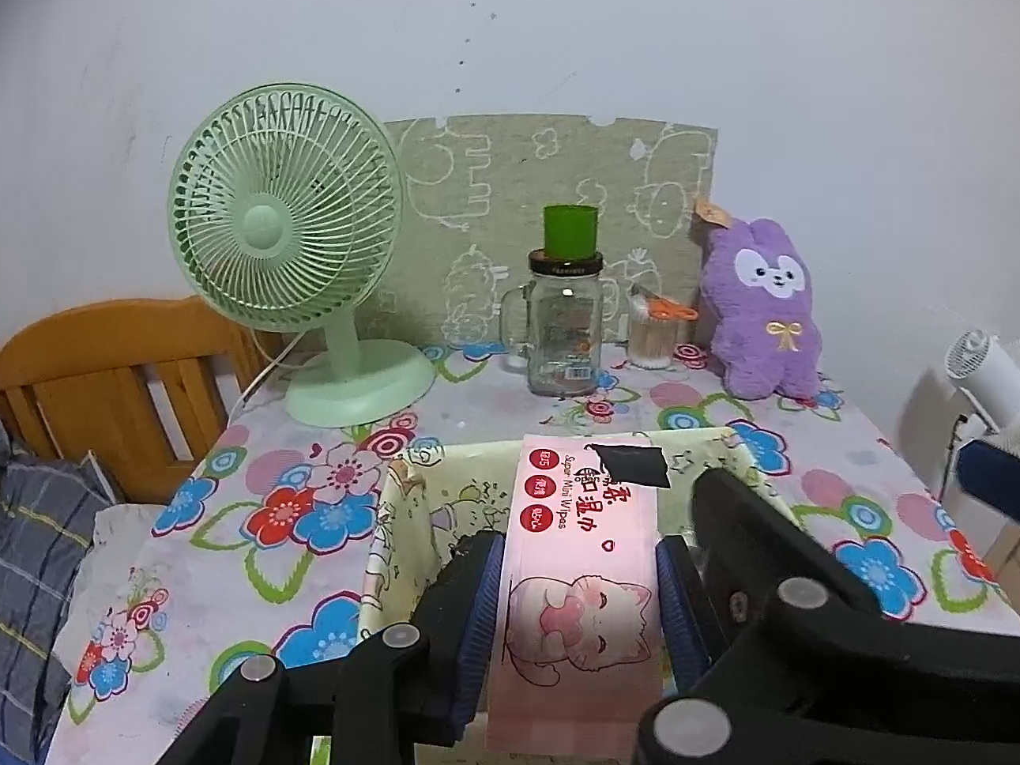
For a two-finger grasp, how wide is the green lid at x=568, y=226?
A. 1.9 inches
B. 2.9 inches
A
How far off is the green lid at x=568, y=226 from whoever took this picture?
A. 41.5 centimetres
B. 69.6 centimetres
A
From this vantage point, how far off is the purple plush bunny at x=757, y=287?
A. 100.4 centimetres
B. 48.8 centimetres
B
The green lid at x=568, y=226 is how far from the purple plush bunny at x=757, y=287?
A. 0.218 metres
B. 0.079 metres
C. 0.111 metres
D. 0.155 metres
A
